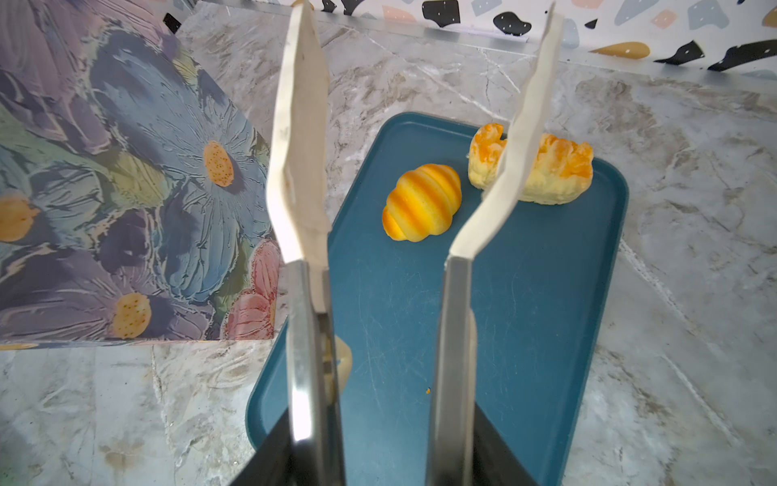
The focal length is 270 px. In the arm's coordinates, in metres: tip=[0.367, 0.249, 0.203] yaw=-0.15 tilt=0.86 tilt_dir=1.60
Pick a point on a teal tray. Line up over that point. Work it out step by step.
Teal tray: pixel (543, 269)
Where the gripper would land: (422, 372)
Error right in the image ≈ 0.121 m
Error up in the image ≈ 0.087 m
Image right, in the arm's axes = (cos(yaw), sin(yaw)) = (cos(-0.15), sin(-0.15)) = (0.989, -0.149)
Image up, in the arm's axes = (-sin(yaw), cos(yaw)) = (0.149, 0.989)
Move = error right × image right + error up × image up = 0.121 × (0.989, -0.149) + 0.087 × (0.149, 0.989) = (0.133, 0.068) m
Target = tip + move = (0.367, 0.249) + (0.133, 0.068) = (0.500, 0.317) m
Length of the move = √(0.133² + 0.068²) = 0.149 m
Lined up before moving (within 0.02 m)? 0.149 ≥ 0.02, so no
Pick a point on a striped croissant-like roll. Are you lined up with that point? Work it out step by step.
Striped croissant-like roll: pixel (425, 198)
Where the gripper would land: (422, 372)
Error right in the image ≈ 0.013 m
Error up in the image ≈ 0.144 m
Image right, in the arm's axes = (cos(yaw), sin(yaw)) = (cos(-0.15), sin(-0.15)) = (0.989, -0.149)
Image up, in the arm's axes = (-sin(yaw), cos(yaw)) = (0.149, 0.989)
Move = error right × image right + error up × image up = 0.013 × (0.989, -0.149) + 0.144 × (0.149, 0.989) = (0.034, 0.140) m
Target = tip + move = (0.367, 0.249) + (0.034, 0.140) = (0.401, 0.389) m
Length of the move = √(0.034² + 0.140²) = 0.144 m
Lined up (within 0.02 m)? 0.144 ≥ 0.02, so no
